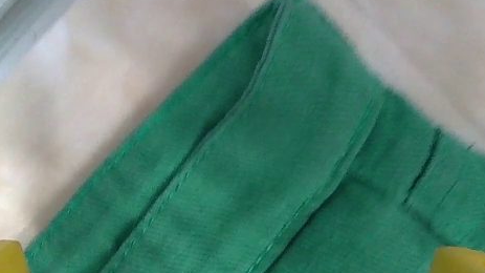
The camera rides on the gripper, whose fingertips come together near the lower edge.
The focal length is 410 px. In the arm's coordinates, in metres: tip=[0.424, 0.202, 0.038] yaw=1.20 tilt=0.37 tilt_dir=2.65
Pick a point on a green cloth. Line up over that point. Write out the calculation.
Green cloth: at (266, 225)
Spot straight below the gripper: (225, 234)
Gap right in the image ≈ 0.011 m
Gap up in the image ≈ 0.003 m
Image right, in the arm's axes = (cos(yaw), sin(yaw)) = (cos(1.20), sin(1.20)) = (0.362, 0.932)
Image up, in the arm's axes = (-sin(yaw), cos(yaw)) = (-0.932, 0.362)
Move = gap right × image right + gap up × image up = 0.011 × (0.362, 0.932) + 0.003 × (-0.932, 0.362) = (0.001, 0.011) m
New position = tip + move = (0.424, 0.202) + (0.001, 0.011) = (0.425, 0.213) m
Distance to move = √(0.001² + 0.011²) = 0.011 m
Lined up to begin with (within 0.02 m)? 0.011 < 0.02, so yes
